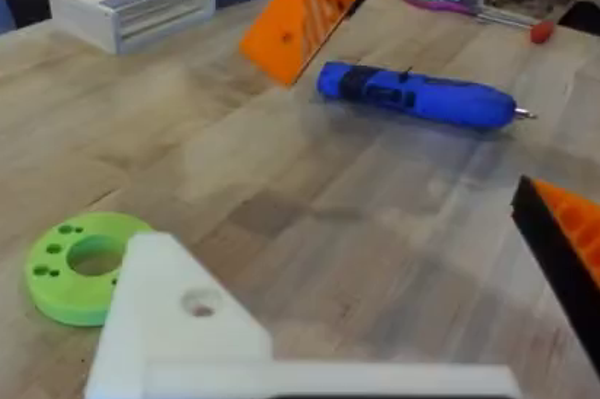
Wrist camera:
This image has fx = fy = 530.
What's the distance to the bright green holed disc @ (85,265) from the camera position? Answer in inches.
14
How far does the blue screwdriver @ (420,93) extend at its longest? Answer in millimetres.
223
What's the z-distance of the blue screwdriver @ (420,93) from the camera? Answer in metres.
0.54
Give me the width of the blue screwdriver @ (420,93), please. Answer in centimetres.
4
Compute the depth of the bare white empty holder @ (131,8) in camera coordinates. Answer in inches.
25
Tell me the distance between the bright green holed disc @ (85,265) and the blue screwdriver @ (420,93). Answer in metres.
0.36
